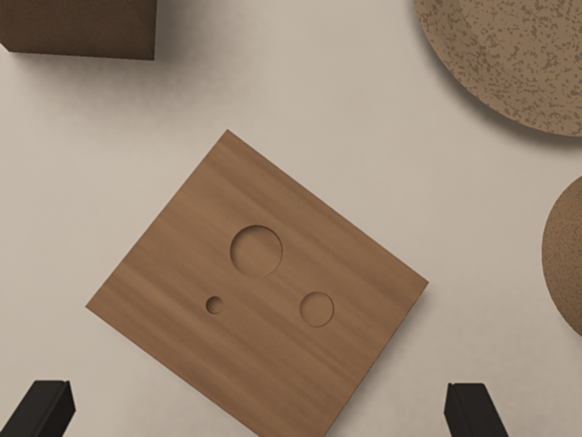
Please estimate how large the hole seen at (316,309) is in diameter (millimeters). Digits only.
14
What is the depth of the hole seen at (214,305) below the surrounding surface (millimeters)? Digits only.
5
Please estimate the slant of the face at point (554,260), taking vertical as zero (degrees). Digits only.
5
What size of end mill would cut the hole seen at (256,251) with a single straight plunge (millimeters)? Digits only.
21
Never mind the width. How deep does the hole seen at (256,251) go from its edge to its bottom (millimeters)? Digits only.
4
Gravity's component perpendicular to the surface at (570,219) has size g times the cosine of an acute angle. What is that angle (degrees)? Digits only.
86
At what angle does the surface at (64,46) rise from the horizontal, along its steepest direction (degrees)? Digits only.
90
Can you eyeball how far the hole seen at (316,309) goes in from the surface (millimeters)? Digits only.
3
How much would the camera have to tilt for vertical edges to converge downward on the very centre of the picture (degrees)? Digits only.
9
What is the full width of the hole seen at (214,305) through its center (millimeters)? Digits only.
7
